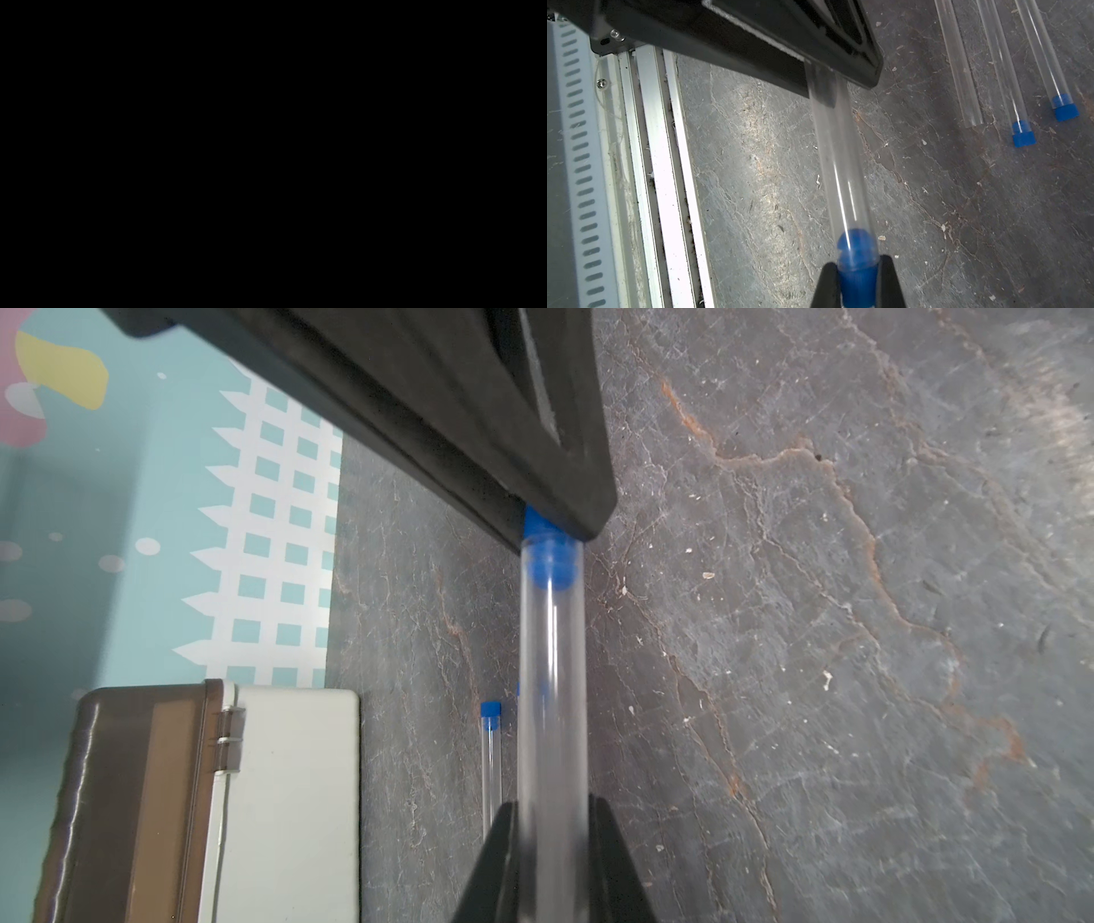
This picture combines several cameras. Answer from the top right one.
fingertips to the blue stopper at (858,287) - 14 millimetres.
